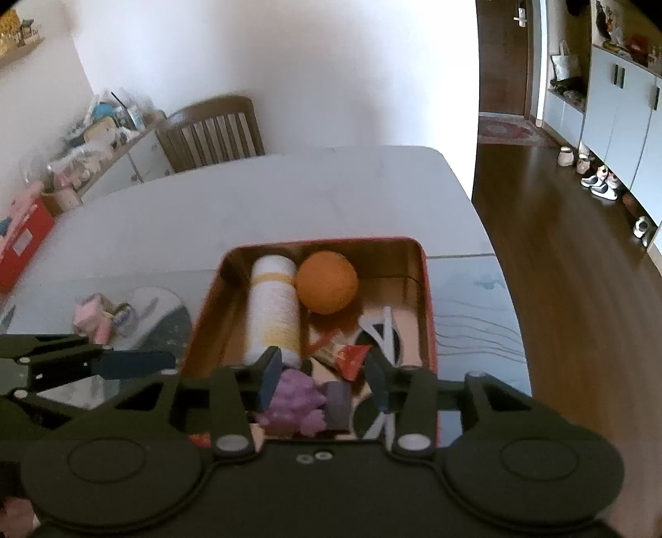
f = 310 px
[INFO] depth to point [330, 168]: 47.4 centimeters
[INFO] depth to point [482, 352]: 23.7 centimeters
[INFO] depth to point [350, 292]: 25.7 centimeters
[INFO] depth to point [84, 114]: 88.6 centimeters
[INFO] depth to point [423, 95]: 95.1 centimeters
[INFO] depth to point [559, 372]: 83.9 centimeters
